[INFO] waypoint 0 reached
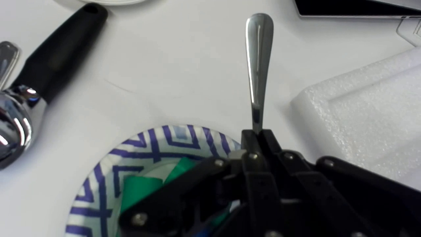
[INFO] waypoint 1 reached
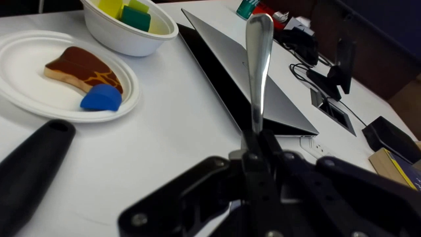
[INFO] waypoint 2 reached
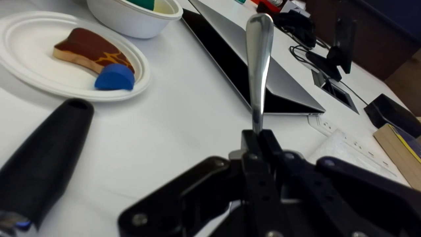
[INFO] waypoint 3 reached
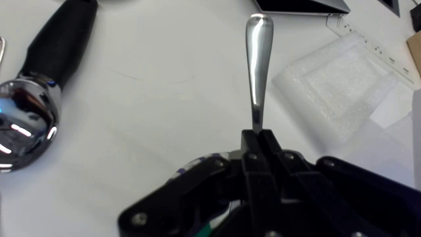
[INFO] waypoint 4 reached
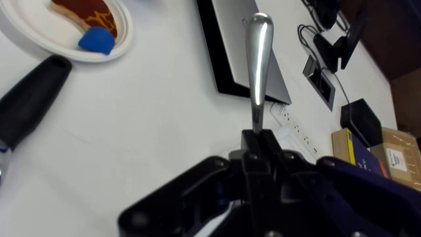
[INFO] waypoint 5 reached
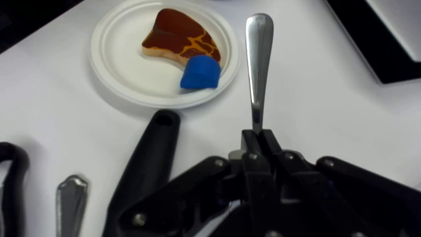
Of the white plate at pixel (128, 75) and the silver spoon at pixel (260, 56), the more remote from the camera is the white plate.
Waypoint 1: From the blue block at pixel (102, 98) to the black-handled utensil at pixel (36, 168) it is four inches.
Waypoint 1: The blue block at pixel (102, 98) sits ten inches from the camera.
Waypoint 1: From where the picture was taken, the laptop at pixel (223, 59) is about eighteen inches away.
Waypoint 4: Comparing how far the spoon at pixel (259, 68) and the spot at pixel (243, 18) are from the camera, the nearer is the spoon at pixel (259, 68).
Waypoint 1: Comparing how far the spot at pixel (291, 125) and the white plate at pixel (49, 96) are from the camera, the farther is the spot at pixel (291, 125).
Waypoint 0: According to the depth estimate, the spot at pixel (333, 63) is twelve inches from the camera.
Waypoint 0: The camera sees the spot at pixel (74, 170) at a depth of eight inches.
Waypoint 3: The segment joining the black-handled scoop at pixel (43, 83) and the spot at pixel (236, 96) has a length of seven inches.
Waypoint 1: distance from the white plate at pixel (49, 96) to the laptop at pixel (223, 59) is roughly twelve inches
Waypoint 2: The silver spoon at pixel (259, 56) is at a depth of seven inches.
